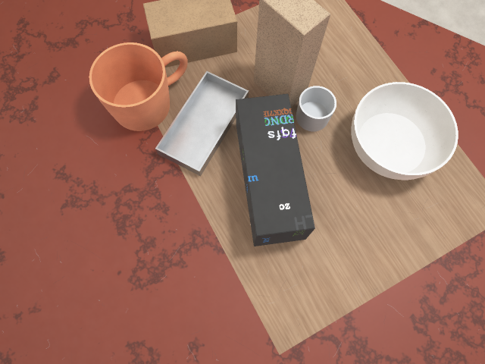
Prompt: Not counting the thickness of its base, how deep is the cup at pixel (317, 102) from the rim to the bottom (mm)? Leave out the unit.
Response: 33

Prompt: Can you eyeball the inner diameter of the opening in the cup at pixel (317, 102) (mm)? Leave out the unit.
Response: 42

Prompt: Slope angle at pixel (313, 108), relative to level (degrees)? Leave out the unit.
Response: 0

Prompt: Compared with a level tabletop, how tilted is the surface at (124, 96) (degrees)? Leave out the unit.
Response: 0

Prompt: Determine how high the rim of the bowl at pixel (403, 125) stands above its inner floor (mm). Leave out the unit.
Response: 45

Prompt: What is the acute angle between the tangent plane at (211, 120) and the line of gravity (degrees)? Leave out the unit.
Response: 90

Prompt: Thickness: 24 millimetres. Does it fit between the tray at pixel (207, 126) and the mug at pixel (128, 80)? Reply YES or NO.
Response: NO

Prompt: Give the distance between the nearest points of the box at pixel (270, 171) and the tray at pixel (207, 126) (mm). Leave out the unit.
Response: 4

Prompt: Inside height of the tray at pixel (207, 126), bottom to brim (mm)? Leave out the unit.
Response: 15

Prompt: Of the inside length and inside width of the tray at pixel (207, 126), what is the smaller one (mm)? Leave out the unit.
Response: 58

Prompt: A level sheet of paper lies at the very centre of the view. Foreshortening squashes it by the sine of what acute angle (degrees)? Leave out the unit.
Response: 71

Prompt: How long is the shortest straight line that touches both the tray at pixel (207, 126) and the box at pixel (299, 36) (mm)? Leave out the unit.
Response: 22

